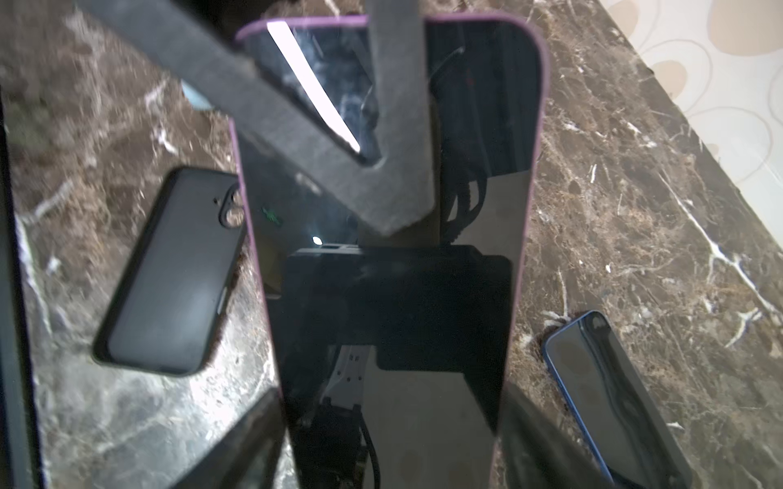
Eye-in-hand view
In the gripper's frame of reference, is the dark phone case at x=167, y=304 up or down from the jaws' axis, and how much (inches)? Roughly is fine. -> down 2 inches
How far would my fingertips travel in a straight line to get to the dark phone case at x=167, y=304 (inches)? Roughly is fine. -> 8 inches
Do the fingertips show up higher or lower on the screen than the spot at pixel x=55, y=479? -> higher
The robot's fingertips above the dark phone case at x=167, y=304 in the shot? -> no
